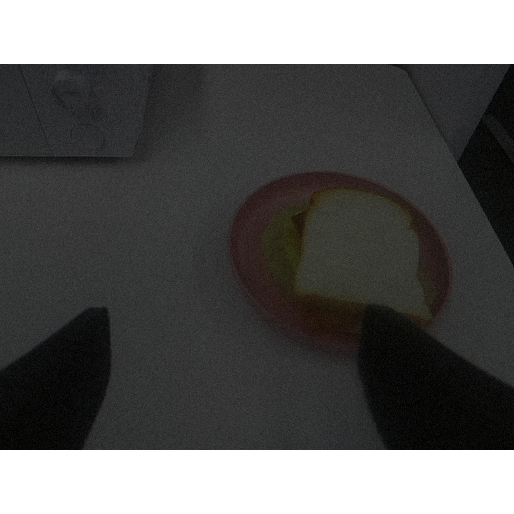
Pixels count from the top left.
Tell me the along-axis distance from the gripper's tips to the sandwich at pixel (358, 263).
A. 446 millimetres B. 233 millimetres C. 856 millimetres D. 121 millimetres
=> B
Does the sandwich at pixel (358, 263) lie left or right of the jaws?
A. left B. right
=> B
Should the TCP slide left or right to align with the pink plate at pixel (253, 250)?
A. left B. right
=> B
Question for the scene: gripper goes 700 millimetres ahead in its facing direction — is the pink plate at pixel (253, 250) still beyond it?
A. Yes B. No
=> B
